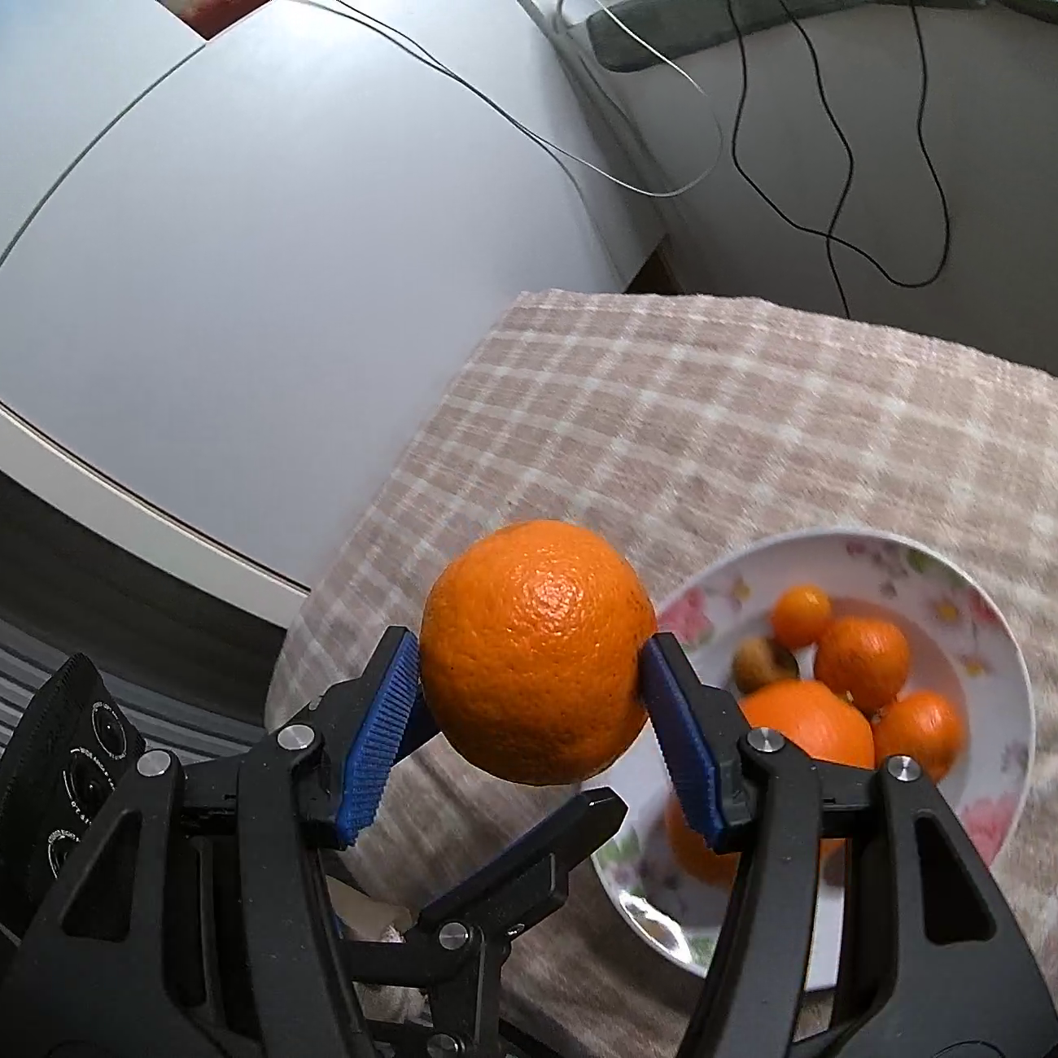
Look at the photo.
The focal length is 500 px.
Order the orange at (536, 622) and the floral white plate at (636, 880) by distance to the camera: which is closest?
The orange
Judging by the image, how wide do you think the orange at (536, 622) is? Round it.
Around 5 centimetres
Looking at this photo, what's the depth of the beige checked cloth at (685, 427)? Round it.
Around 27 centimetres
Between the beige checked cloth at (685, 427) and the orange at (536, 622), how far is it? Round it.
Around 20 centimetres
